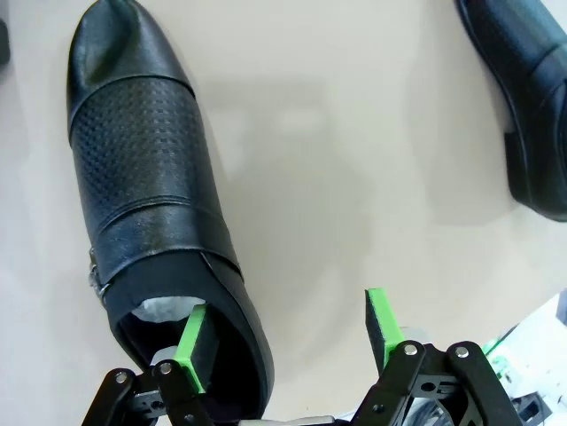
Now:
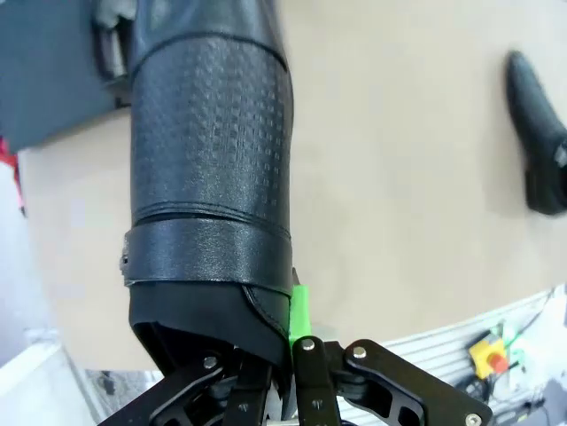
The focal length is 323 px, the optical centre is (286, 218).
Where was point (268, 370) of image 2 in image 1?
on the gripper
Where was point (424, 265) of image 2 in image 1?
[318, 340]
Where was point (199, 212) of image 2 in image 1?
moved
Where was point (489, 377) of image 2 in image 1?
hidden
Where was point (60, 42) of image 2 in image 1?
out of view
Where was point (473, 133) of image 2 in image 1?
[392, 73]
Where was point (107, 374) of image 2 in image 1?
hidden
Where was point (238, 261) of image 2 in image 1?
moved
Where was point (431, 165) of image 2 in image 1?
[297, 161]
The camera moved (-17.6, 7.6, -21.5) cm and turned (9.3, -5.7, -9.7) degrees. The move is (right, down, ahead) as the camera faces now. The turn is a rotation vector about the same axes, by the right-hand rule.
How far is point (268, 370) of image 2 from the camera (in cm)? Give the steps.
Match in image 1: it moves with the camera, so can't triangulate
Depth by eye ≈ 10.0 cm
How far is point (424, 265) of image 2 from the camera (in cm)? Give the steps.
Match in image 1: (318, 340)
Lens distortion: too large to triangulate
Depth by eye ≈ 44.8 cm
